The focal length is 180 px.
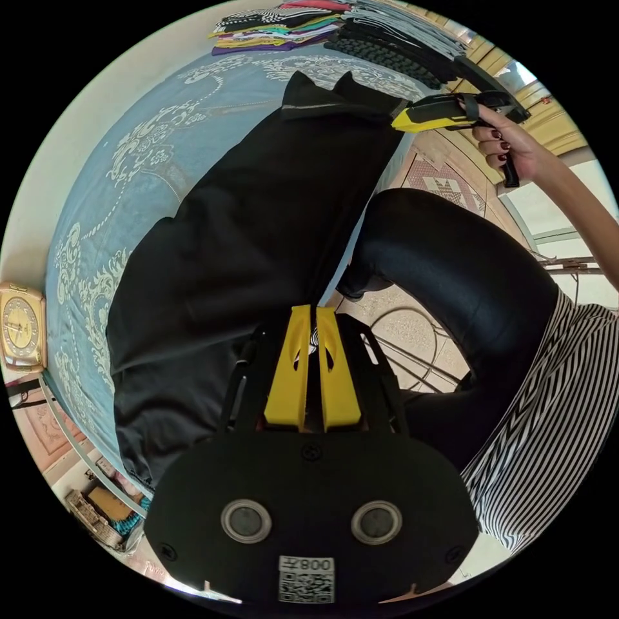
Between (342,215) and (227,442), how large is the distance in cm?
25.9

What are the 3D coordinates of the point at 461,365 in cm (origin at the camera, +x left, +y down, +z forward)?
(-110.3, 37.2, 102.5)

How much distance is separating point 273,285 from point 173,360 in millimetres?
189

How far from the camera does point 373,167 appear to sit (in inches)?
8.48

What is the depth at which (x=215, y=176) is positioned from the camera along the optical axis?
0.208m

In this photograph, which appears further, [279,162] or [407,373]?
[407,373]

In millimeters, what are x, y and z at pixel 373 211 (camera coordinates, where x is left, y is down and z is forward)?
(-93, -161, 243)

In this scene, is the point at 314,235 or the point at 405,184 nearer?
the point at 314,235

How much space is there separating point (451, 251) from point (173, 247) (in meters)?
0.375

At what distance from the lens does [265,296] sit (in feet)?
0.717

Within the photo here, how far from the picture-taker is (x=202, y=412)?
0.221 metres

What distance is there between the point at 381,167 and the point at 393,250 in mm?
144

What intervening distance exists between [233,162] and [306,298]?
24.8cm

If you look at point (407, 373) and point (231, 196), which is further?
point (407, 373)

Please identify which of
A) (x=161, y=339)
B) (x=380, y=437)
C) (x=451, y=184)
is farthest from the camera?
(x=451, y=184)

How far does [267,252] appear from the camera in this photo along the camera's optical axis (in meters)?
0.217

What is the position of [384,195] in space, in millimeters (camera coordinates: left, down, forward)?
(-113, -187, 233)

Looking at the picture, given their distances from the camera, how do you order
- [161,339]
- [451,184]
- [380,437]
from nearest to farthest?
[380,437]
[161,339]
[451,184]

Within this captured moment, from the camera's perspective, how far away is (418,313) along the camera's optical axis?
36.26 inches

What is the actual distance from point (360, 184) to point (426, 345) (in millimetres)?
1054

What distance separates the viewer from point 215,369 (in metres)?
0.223

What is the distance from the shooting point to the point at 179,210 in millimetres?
207

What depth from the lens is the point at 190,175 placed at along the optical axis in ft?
0.683
